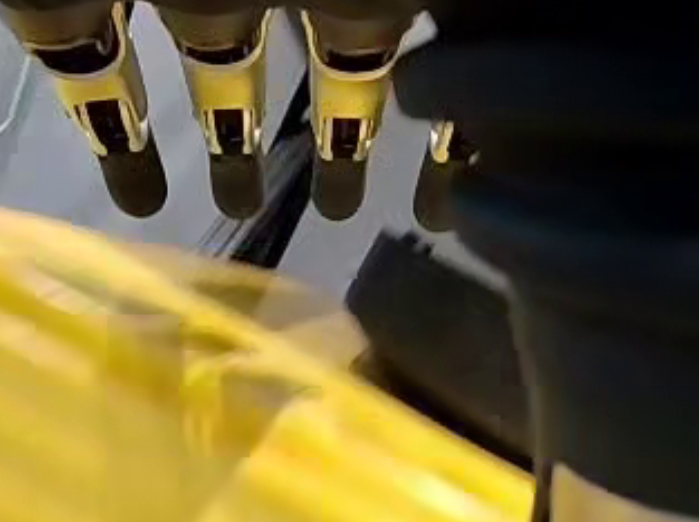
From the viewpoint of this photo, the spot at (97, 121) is 15.6 centimetres away.
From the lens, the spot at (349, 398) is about 12.8 centimetres away.
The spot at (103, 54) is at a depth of 13.7 centimetres.
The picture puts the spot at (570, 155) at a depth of 5.4 centimetres.
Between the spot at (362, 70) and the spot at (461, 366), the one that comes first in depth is the spot at (362, 70).
